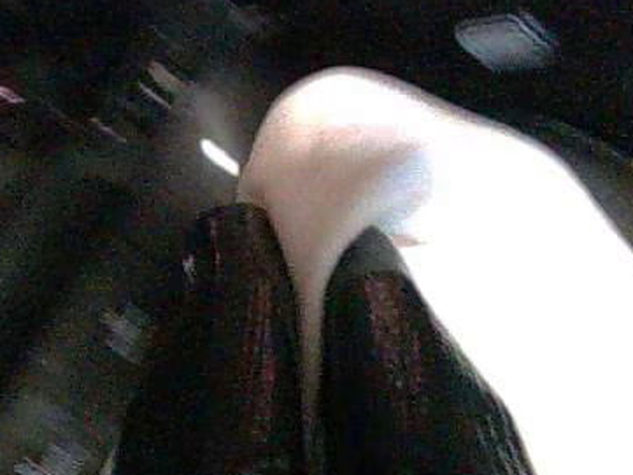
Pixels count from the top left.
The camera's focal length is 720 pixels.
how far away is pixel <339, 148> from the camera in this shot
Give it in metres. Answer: about 0.091 m
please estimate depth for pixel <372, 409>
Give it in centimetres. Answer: about 6.6 cm
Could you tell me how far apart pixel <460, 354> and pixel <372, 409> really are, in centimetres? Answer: about 1.0 cm
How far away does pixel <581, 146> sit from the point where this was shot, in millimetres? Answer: about 341 mm
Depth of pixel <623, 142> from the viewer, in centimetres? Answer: about 32.5 cm
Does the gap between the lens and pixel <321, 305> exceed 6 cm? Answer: yes
